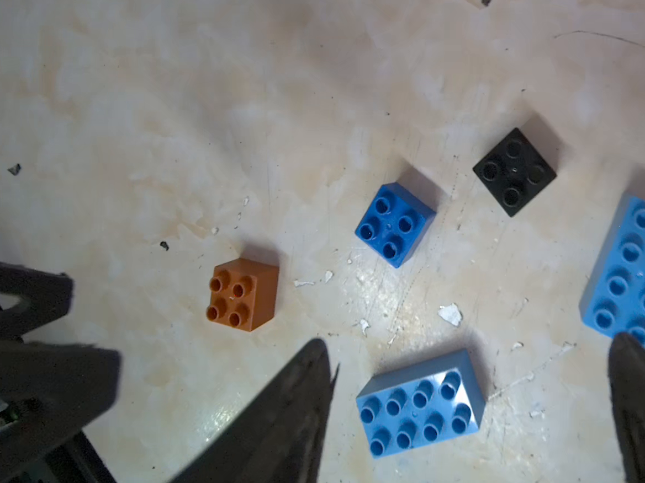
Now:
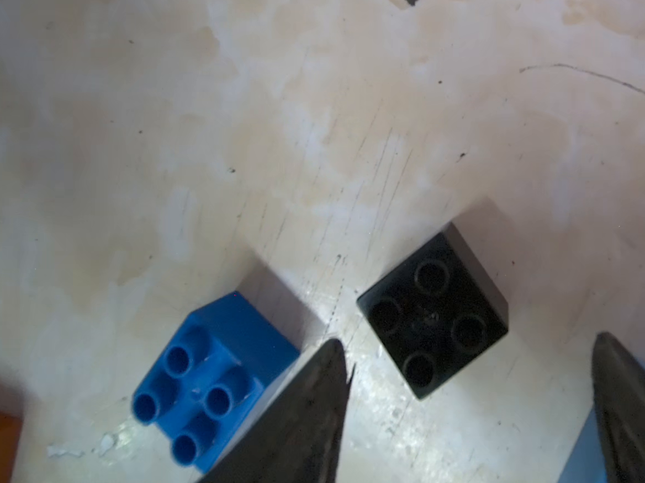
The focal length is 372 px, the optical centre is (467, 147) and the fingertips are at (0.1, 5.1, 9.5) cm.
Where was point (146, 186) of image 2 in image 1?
[337, 128]
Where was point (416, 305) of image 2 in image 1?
[506, 164]
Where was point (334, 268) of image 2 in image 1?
[452, 163]
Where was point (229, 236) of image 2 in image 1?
[389, 152]
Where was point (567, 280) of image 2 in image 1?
[590, 156]
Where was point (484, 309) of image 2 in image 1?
[543, 163]
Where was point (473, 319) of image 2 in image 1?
[538, 168]
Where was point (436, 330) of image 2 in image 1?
[518, 176]
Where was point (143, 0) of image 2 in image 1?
[326, 21]
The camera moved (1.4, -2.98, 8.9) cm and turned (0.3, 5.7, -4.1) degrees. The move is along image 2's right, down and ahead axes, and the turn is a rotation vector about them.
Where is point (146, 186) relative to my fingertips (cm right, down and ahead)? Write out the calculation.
Match in image 1: (337, 128)
Lens distortion: small
Corrected for the turn = (337, 128) rotated by (-0.3, -5.7, 4.1) degrees = (296, 118)
Shift in x = 296 − 146 = 150 px
Pixels from centre = 296 − 467 = -171 px
Depth = (focal length × move right − pixels from centre × move ahead) ÷ shift = (372 × 1.4 − (-171) × 8.9) ÷ 150 = (520.8 − (-1521.9)) ÷ 150 = 2042.7 ÷ 150 = 13.6 cm
Right of the camera = (x − centre x) × depth ÷ focal length = (146 − 467) × 13.6 ÷ 372 = -11.7 cm
Down from the camera = (y − centre y) × depth ÷ focal length = (186 − 147) × 13.6 ÷ 372 = 1.4 cm
From the fingertips = (right, down, depth) − fingertips = (-11.7, 1.4, 13.6) − (0.1, 5.1, 9.5) = (-11.8, -3.7, 4.1) cm
Would the fingertips close on that exact spot? no
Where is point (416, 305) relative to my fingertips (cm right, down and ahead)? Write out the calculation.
Match in image 1: (506, 164)
Lens distortion: small
Corrected for the turn = (506, 164) rotated by (-0.3, -5.7, 4.1) degrees = (468, 167)
Shift in y = 167 − 305 = -138 px
Pixels from centre = 167 − 147 = 20 px
Depth = (focal length × move down − pixels from centre × move ahead) ÷ shift = (372 × (-2.98) − 20 × 8.9) ÷ (-138) = (-1108.56 − 178) ÷ (-138) = -1286.56 ÷ (-138) = 9.3 cm
Right of the camera ≈ -1.3 cm
Down from the camera ≈ 3.7 cm
From the fingertips = (right, down, depth) − fingertips = (-1.3, 3.7, 9.3) − (0.1, 5.1, 9.5) = (-1.4, -1.4, -0.2) cm
Would the fingertips close on that exact spot? maybe
